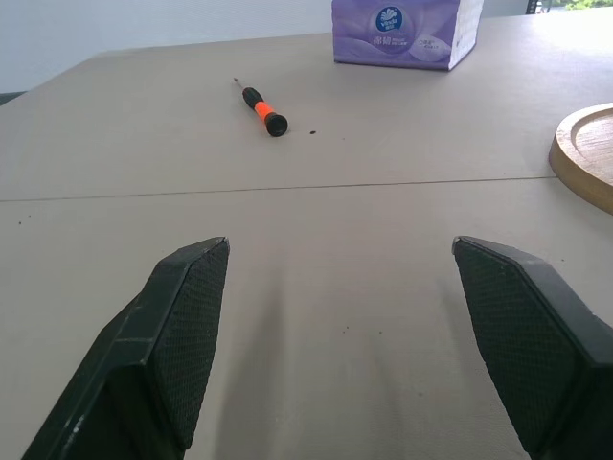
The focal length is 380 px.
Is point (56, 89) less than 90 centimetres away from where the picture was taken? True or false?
true
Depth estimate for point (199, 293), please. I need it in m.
0.078 metres
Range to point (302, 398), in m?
0.119 metres
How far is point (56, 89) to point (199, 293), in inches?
20.9 inches
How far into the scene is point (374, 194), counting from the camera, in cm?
20.3 centimetres
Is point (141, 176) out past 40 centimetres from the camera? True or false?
false
